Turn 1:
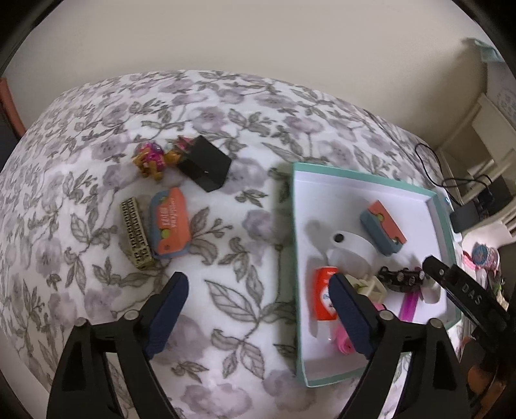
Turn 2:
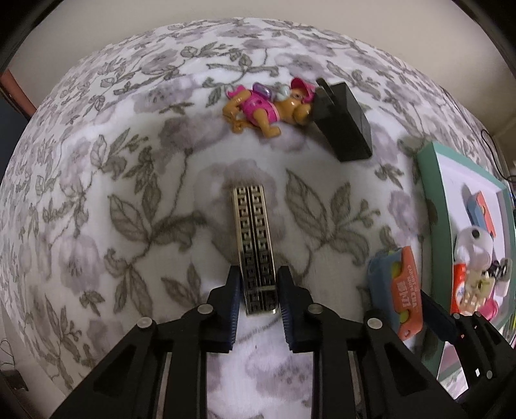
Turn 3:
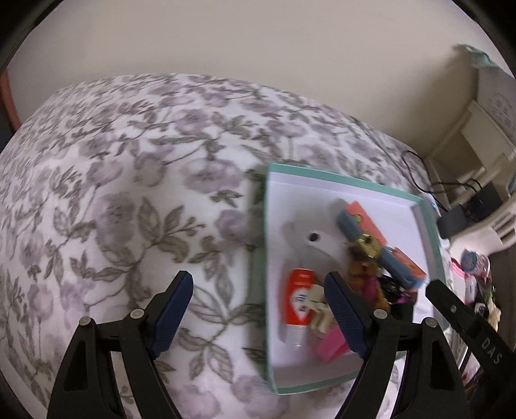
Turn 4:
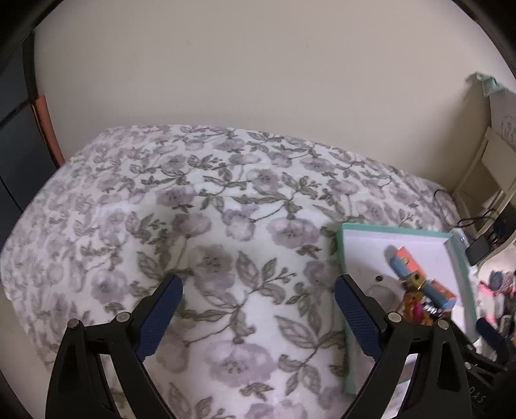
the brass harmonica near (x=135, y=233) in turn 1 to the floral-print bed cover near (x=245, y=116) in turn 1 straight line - 9.2 in
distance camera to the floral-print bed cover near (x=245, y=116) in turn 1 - 11.1 in
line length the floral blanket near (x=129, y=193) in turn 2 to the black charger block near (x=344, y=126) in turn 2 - 6.6 in
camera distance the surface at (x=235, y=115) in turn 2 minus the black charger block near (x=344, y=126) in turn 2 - 0.9 in
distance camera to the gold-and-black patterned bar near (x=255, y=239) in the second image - 4.6 in
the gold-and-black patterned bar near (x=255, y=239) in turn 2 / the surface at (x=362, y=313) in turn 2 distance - 3.8 in
